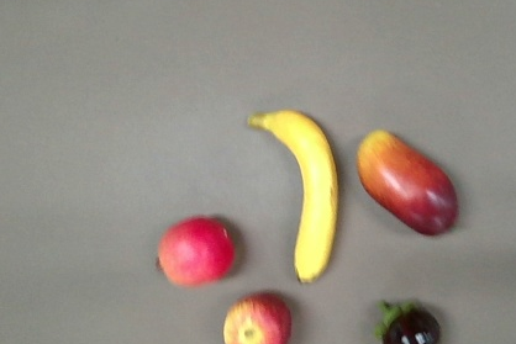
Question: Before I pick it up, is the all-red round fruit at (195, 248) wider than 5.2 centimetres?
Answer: yes

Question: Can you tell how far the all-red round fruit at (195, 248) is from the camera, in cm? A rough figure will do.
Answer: 49 centimetres

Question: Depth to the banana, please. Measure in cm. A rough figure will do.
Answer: 49 centimetres

